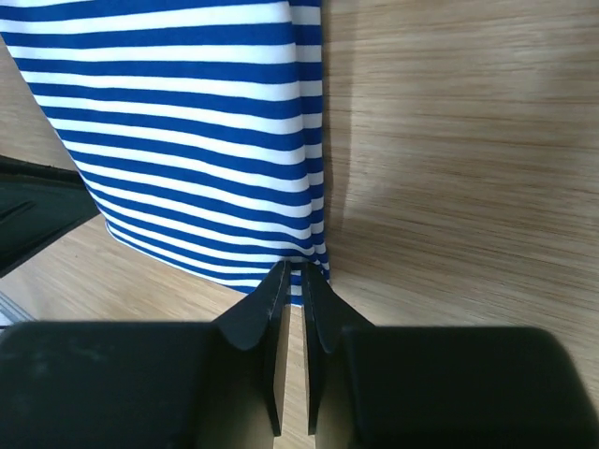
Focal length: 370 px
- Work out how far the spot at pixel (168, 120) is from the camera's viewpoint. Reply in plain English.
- The spot at pixel (168, 120) appears at a camera distance of 144mm.
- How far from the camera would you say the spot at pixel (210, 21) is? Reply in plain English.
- The camera sees the spot at pixel (210, 21) at a depth of 112mm.
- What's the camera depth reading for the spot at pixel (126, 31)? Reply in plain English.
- The z-distance from the camera to the spot at pixel (126, 31) is 134mm.
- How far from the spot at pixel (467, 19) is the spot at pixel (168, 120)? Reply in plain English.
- A straight line from the spot at pixel (168, 120) to the spot at pixel (467, 19) would be 108mm long.
